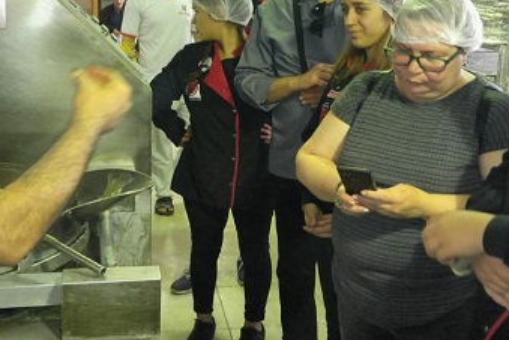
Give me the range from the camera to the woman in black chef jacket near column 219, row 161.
3.76 m
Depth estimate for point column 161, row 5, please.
6.38 m
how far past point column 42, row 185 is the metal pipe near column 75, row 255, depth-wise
0.79 m
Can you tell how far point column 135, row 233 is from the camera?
3.53 m
